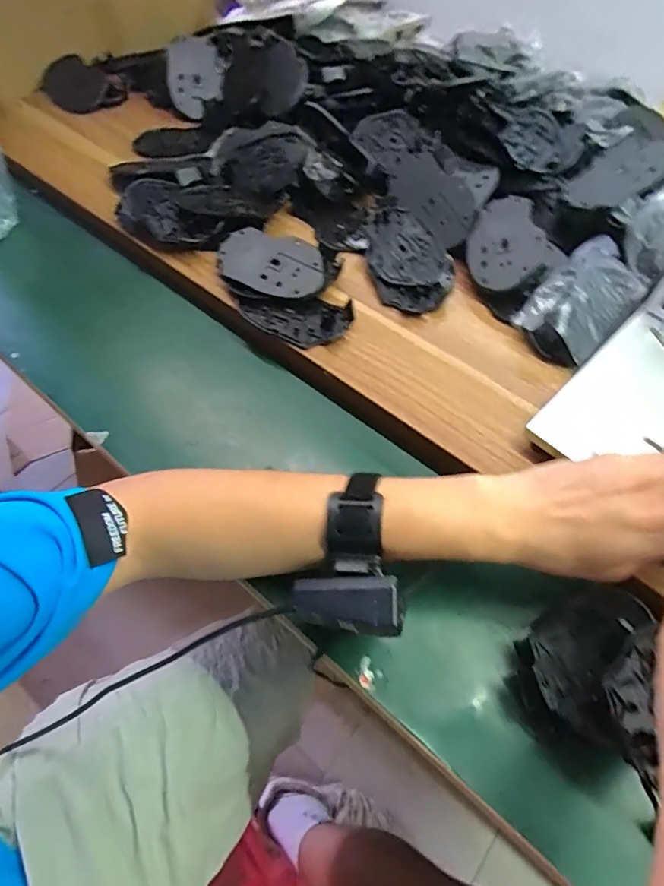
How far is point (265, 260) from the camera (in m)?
0.485
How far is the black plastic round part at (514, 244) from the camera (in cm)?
50.5
